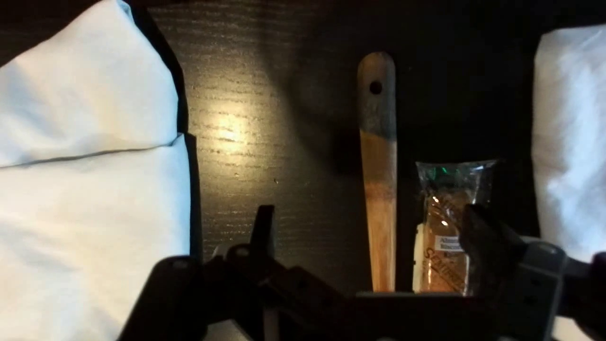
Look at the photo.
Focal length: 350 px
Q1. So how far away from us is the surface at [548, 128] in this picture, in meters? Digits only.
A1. 0.201

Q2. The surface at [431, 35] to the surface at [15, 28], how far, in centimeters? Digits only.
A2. 26.5

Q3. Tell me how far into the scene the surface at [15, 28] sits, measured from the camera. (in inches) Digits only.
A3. 9.0

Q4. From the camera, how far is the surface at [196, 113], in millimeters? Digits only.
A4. 235

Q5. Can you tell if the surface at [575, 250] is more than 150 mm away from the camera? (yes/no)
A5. Yes.

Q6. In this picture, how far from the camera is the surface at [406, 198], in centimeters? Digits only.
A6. 23.4

